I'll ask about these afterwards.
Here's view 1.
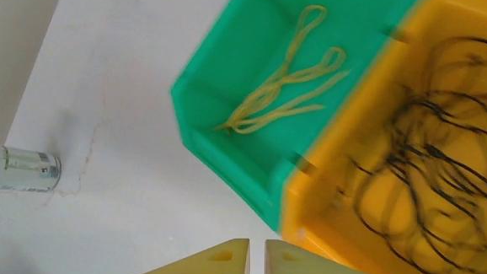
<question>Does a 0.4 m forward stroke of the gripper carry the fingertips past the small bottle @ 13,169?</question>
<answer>Yes.</answer>
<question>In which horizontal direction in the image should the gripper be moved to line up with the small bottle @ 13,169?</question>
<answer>Left.</answer>
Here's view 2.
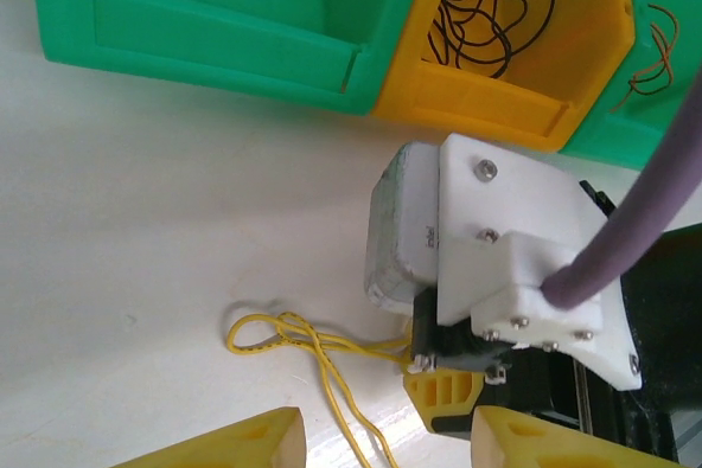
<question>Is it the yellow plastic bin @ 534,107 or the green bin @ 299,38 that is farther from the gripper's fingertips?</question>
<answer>The yellow plastic bin.</answer>
